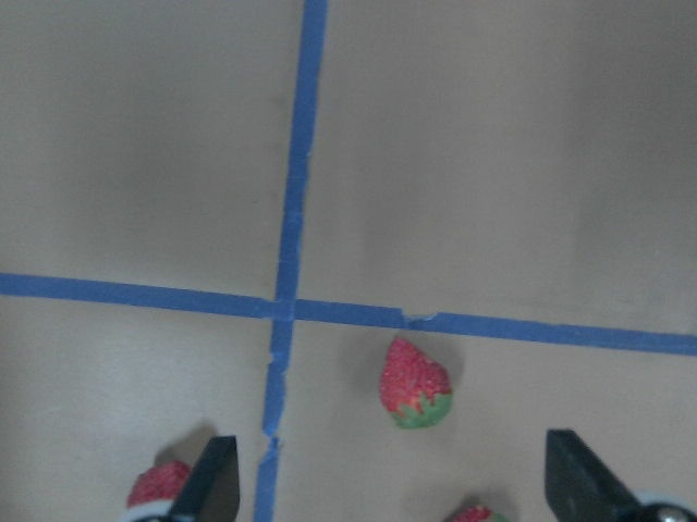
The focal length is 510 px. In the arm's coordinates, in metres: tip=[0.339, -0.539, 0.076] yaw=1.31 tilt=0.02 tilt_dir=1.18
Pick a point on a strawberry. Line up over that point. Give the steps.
Strawberry: pixel (415, 383)
Where the gripper would land: (376, 378)
Gap right in the image ≈ 0.016 m
Gap up in the image ≈ 0.003 m
Image right, in the arm's axes = (cos(yaw), sin(yaw)) = (cos(1.31), sin(1.31)) = (0.258, 0.966)
Image up, in the arm's axes = (-sin(yaw), cos(yaw)) = (-0.966, 0.258)
Move = gap right × image right + gap up × image up = 0.016 × (0.258, 0.966) + 0.003 × (-0.966, 0.258) = (0.001, 0.016) m
New position = tip + move = (0.339, -0.539) + (0.001, 0.016) = (0.340, -0.523) m
Length of the move = √(0.001² + 0.016²) = 0.016 m
Lined up before the move (within 0.02 m)? 0.016 < 0.02, so yes
